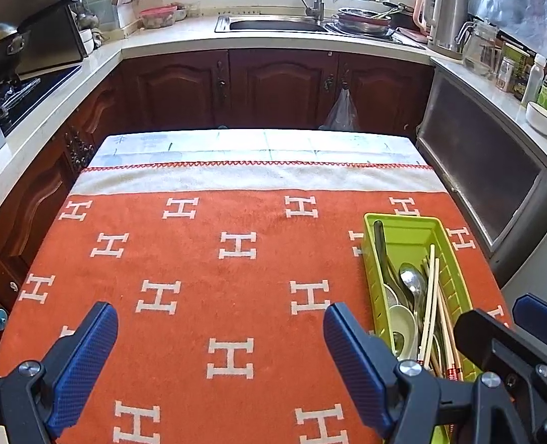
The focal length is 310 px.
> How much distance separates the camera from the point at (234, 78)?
0.934 m
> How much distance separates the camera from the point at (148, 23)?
0.995 m
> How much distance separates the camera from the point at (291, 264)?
0.381 m
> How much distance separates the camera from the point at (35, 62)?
0.685 m
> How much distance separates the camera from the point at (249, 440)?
0.234 m
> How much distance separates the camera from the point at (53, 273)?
0.331 m
